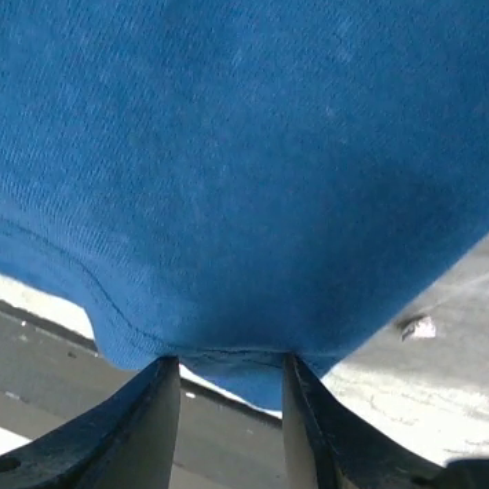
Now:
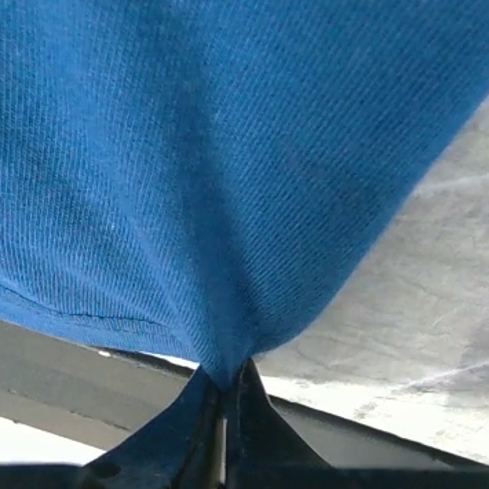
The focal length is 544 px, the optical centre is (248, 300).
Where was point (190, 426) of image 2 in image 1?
on the gripper
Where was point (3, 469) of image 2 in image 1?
on the gripper
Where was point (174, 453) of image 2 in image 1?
on the gripper
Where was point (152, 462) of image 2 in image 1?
on the gripper
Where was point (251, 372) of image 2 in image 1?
on the gripper
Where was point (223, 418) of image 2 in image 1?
on the gripper
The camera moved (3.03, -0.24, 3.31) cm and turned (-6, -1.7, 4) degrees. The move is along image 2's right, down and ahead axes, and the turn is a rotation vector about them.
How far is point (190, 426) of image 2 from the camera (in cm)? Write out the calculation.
Match in image 1: it moves with the camera, so can't triangulate
Estimated depth ~ 9.4 cm
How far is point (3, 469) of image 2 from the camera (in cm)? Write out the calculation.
Match in image 1: it moves with the camera, so can't triangulate
Estimated depth ~ 3.4 cm
